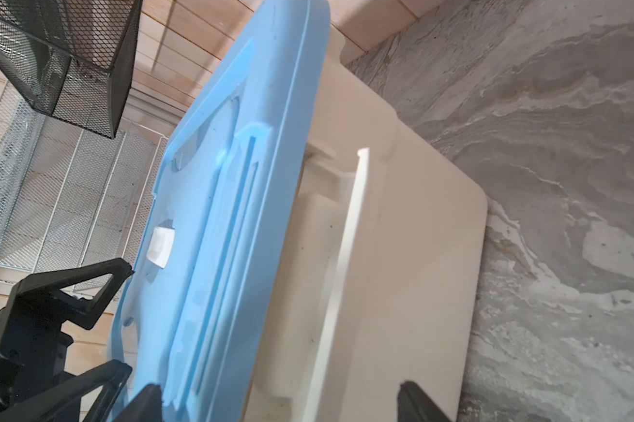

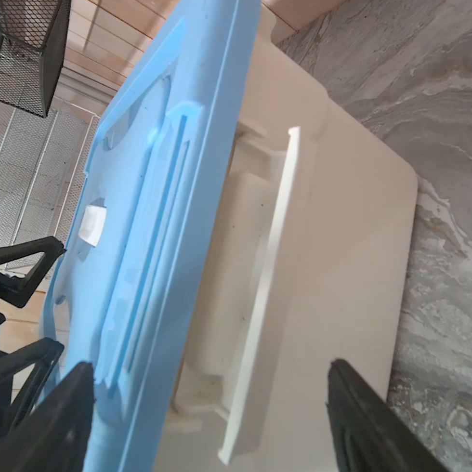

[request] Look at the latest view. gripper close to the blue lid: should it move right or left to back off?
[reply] Right.
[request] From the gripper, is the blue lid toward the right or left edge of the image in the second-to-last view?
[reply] Left.
